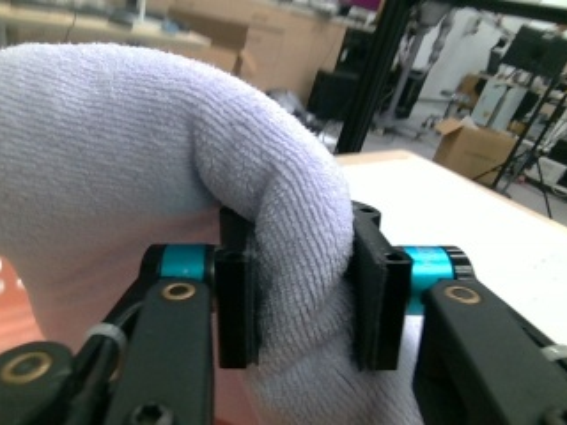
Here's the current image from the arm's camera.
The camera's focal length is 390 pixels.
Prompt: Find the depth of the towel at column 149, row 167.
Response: 3.4 inches

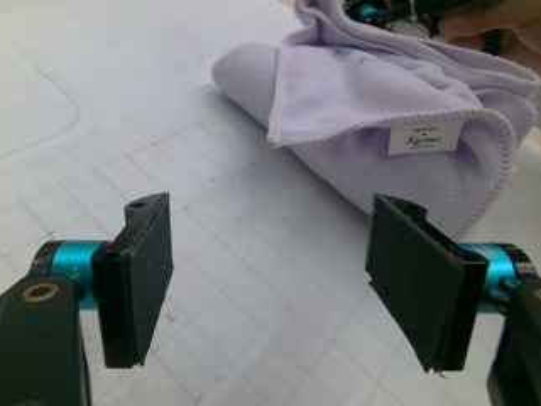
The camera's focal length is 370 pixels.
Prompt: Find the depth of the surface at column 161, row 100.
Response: 9.7 inches

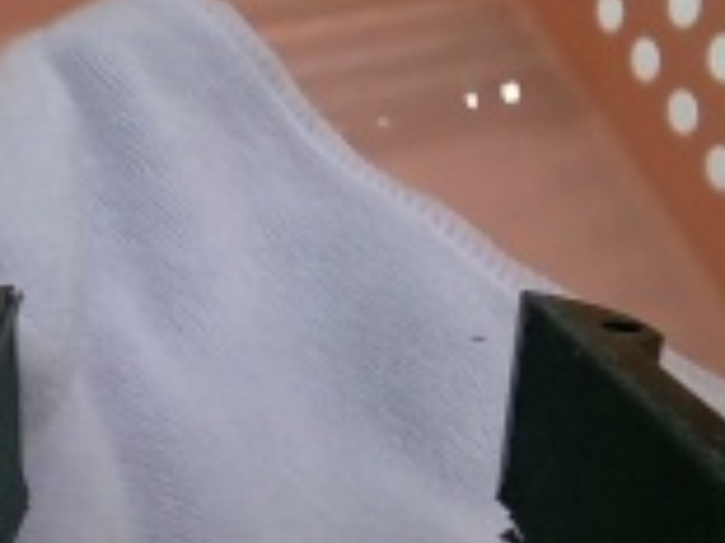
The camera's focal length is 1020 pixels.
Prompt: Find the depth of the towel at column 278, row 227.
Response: 7.9 inches

